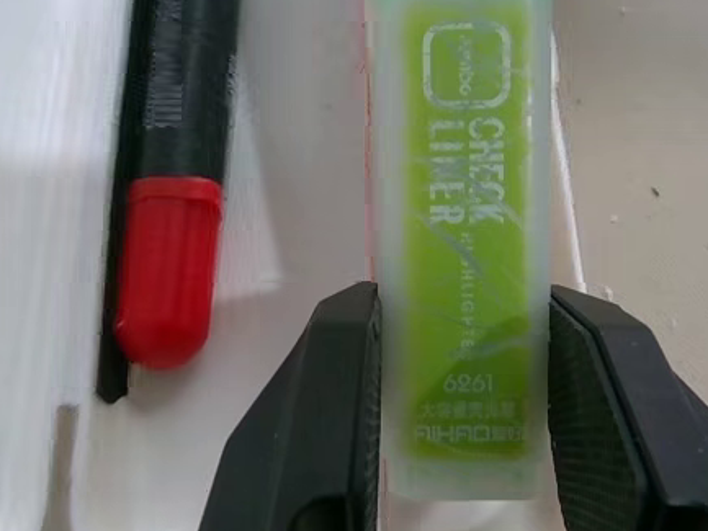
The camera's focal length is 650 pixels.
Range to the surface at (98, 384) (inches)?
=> approximately 4.7in
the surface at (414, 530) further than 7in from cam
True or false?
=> false
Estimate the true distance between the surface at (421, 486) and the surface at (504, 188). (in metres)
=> approximately 0.043m
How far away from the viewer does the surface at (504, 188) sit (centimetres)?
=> approximately 8.2cm
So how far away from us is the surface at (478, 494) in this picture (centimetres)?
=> approximately 8.9cm
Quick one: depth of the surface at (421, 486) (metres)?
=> approximately 0.091m
